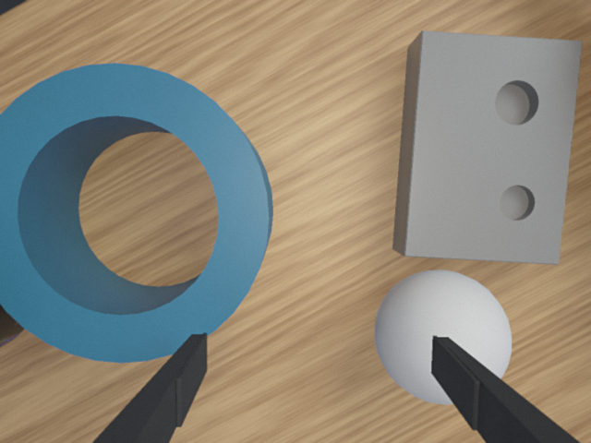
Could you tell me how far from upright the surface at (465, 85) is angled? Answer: 90 deg.
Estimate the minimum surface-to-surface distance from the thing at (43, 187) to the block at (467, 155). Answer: 60 mm.
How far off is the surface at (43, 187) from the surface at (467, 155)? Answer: 180 mm.
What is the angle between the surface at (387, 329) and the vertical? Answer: 21 deg.
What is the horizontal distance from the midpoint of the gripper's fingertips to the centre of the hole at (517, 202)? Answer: 104 mm.
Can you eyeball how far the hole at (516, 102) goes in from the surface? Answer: 7 mm.
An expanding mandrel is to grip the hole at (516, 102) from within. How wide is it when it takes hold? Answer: 19 mm.
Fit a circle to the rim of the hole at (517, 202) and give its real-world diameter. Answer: 16 mm.
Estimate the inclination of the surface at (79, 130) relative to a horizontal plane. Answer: 90 deg.
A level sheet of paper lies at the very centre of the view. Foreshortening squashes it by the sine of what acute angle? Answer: 85 deg.
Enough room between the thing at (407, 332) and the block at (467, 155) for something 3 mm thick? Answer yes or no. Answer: Yes.
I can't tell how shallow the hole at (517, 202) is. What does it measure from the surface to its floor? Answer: 5 mm.
